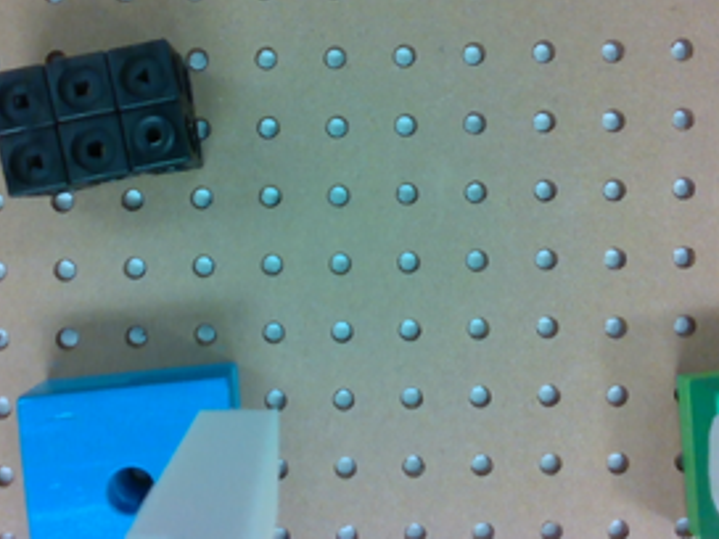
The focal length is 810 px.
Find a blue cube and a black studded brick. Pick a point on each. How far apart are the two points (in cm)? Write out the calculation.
Blue cube: pixel (93, 453), depth ≈ 27.4 cm
Black studded brick: pixel (91, 120), depth ≈ 26.6 cm
Gap in the image plane ≈ 11.1 cm
Depth gap = 27.4 - 26.6 = 0.8 cm
Distance = √(gap in the image plane² + depth gap²) = √(11.1² + 0.8²) = 11.1 cm
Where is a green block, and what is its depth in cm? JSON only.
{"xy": [696, 461], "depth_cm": 28.9}
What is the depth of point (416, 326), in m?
0.30
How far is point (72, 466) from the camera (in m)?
0.27
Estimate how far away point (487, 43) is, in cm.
29.5
